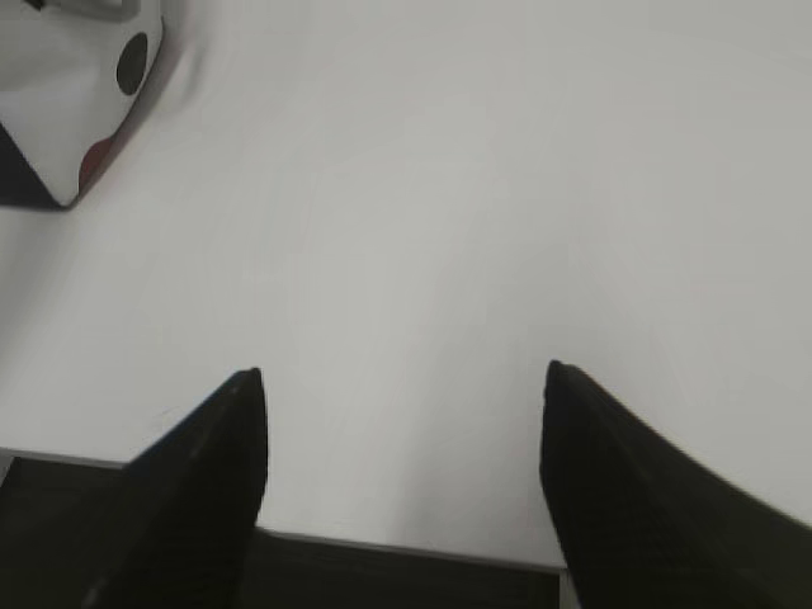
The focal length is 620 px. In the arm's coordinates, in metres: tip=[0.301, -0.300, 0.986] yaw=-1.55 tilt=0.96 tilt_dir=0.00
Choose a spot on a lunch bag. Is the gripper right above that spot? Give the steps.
Lunch bag: at (64, 103)
Where the gripper would land: (384, 556)
Gap right in the image ≈ -0.215 m
Gap up in the image ≈ 0.280 m
Image right, in the arm's axes = (cos(yaw), sin(yaw)) = (cos(-1.55), sin(-1.55)) = (0.021, -1.000)
Image up, in the arm's axes = (-sin(yaw), cos(yaw)) = (1.000, 0.021)
Move = gap right · image right + gap up · image up = -0.215 · (0.021, -1.000) + 0.280 · (1.000, 0.021) = (0.275, 0.221) m
New position = tip + move = (0.301, -0.300) + (0.275, 0.221) = (0.576, -0.079) m
Distance to move = √(0.275² + 0.221²) = 0.353 m
Lined up (within 0.02 m)? 0.353 ≥ 0.02, so no
